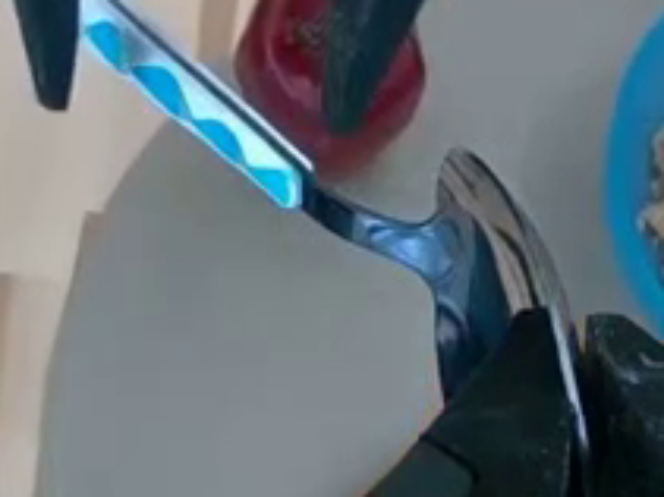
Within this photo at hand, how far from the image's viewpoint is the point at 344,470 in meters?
0.367

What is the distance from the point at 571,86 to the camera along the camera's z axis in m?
0.413

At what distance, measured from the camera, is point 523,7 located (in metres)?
0.424

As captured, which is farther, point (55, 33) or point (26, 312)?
point (26, 312)

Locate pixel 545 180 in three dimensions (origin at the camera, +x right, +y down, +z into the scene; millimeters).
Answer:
(86, -27, 401)

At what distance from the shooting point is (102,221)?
0.395 meters

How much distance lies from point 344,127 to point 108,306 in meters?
0.180

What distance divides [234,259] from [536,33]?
6.18 inches

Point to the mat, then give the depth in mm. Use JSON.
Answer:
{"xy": [250, 394], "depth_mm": 375}

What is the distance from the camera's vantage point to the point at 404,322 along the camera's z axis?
0.383 metres

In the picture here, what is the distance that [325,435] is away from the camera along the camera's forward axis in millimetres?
371

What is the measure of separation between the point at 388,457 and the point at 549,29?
0.619 ft

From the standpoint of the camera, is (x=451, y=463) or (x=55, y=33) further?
(x=55, y=33)

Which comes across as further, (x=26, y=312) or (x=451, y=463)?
(x=26, y=312)

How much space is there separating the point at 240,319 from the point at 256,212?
42mm

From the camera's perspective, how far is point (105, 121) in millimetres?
407

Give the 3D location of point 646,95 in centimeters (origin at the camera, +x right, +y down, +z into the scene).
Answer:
(11.7, -5.6, 36.4)

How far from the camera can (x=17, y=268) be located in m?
0.389
